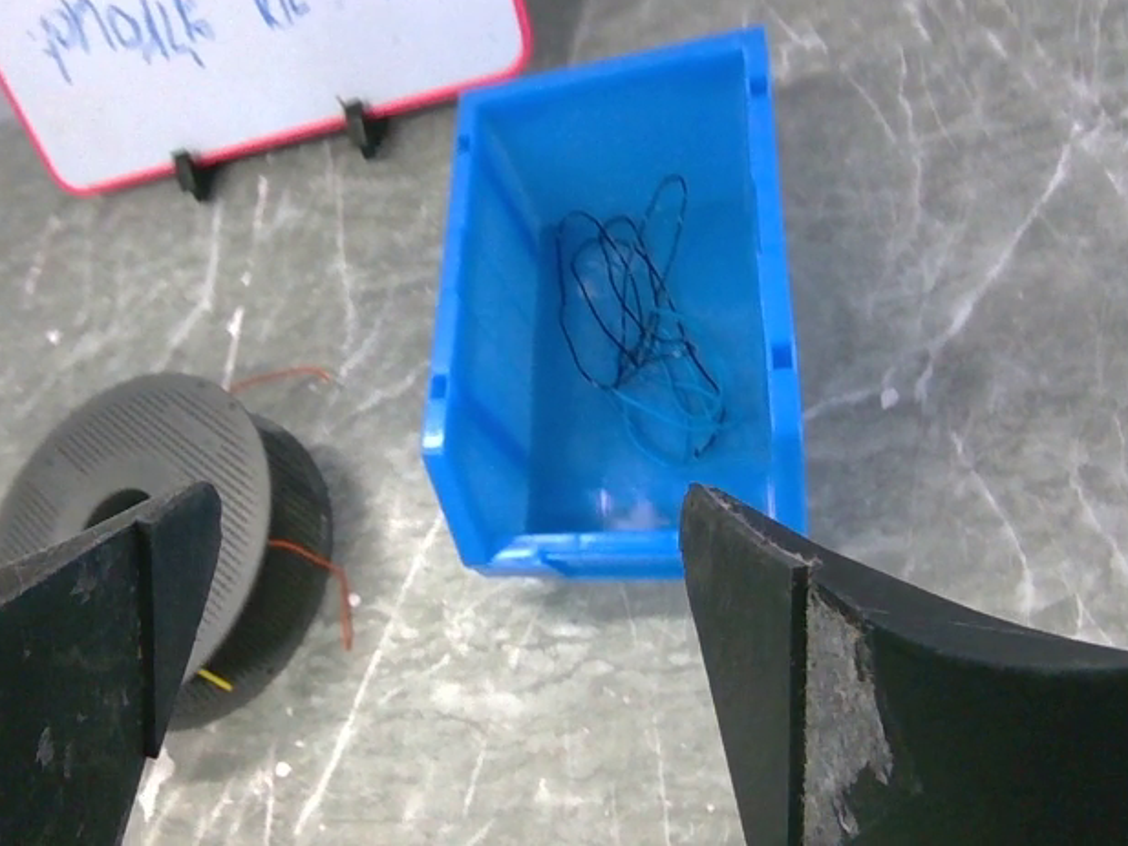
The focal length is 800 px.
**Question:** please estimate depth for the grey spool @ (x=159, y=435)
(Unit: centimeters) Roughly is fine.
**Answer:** Close to 46 centimeters.

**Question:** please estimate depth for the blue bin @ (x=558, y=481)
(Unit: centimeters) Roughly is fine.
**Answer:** Close to 43 centimeters.

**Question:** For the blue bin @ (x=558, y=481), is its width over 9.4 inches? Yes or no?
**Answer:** No

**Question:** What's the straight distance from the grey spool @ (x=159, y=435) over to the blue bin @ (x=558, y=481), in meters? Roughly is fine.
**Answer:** Somewhere around 0.23 meters.

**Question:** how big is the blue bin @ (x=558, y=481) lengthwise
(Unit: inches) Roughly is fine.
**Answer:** It measures roughly 10 inches.

